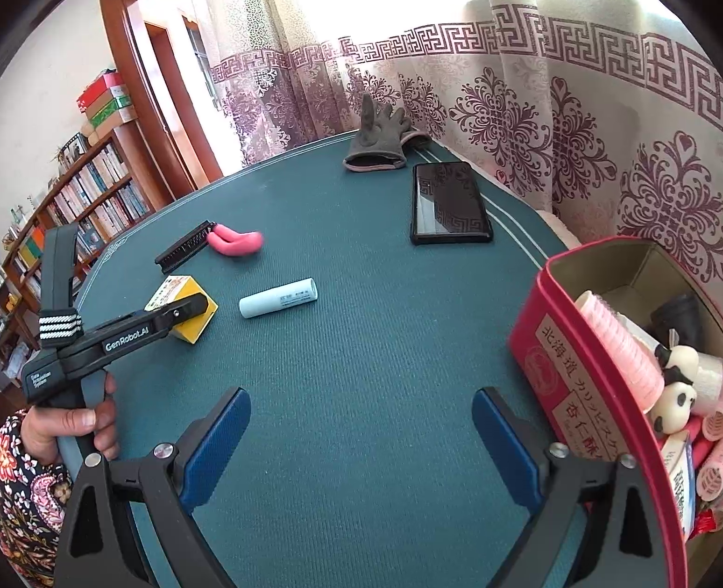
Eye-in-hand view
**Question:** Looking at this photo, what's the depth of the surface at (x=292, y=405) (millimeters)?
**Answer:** 181 mm

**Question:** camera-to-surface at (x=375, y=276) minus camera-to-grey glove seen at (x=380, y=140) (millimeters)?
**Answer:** -148 mm

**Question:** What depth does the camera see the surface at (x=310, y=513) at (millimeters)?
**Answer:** 129 mm

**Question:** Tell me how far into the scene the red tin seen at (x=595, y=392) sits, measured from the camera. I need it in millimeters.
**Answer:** 89 mm

